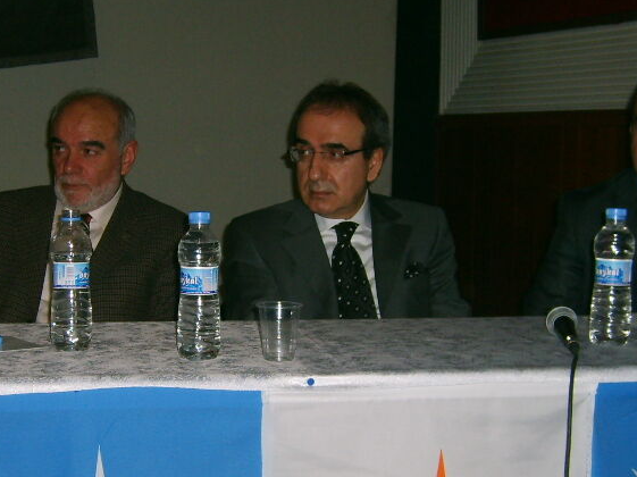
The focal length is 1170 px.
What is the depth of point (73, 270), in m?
1.772
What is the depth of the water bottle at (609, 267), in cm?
185.6
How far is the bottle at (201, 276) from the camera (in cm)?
172.2
